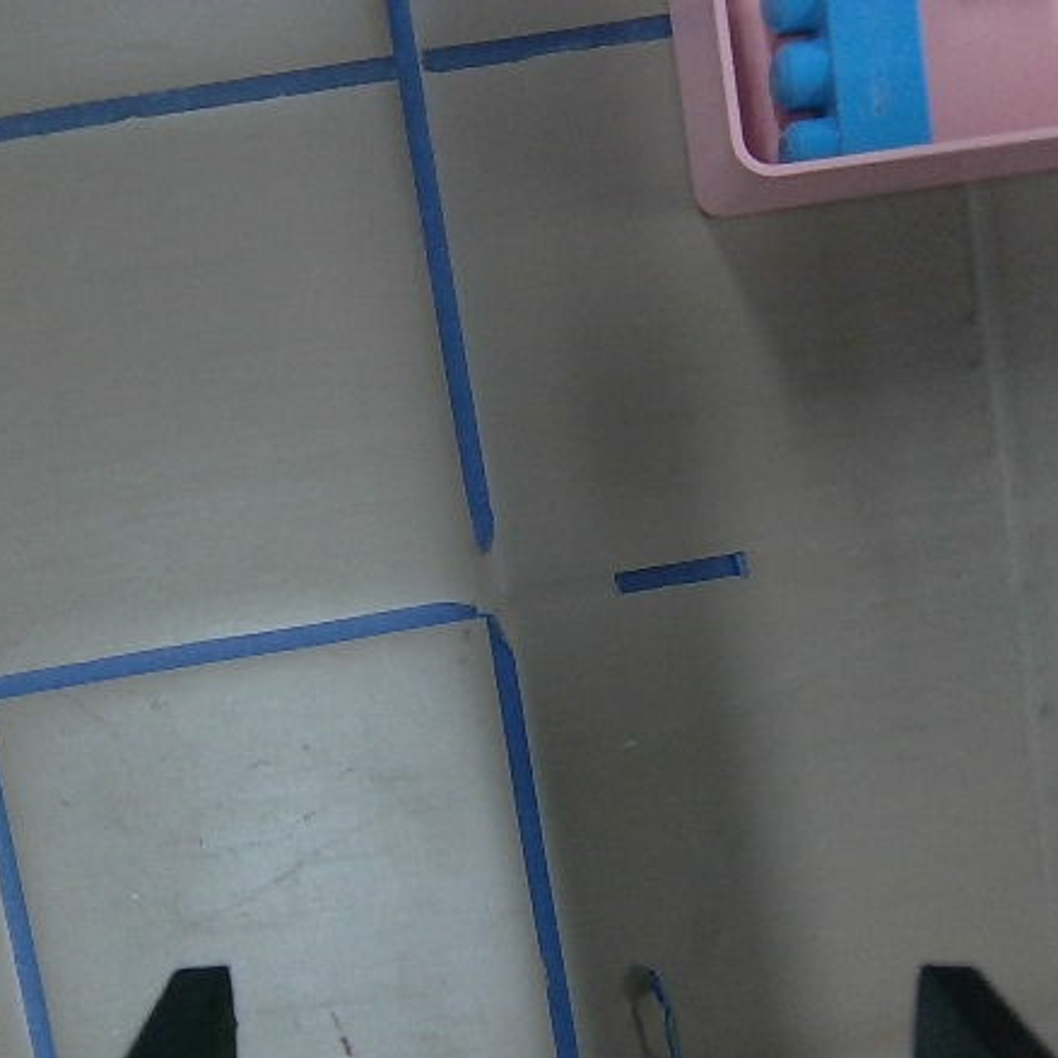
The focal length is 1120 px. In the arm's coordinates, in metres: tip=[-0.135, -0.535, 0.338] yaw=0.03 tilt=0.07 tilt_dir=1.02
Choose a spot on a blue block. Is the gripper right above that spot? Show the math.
Blue block: at (851, 63)
Spot straight below the gripper: (500, 668)
Offset right in the picture ≈ 0.150 m
Offset up in the picture ≈ 0.251 m
Picture right, in the arm's axes = (cos(yaw), sin(yaw)) = (cos(0.03), sin(0.03)) = (1.000, 0.030)
Picture up, in the arm's axes = (-sin(yaw), cos(yaw)) = (-0.030, 1.000)
Move = offset right × picture right + offset up × picture up = 0.150 × (1.000, 0.030) + 0.251 × (-0.030, 1.000) = (0.142, 0.256) m
New position = tip + move = (-0.135, -0.535) + (0.142, 0.256) = (0.007, -0.279) m
Distance to move = √(0.142² + 0.256²) = 0.293 m
Lined up (within 0.02 m)? 0.293 ≥ 0.02, so no
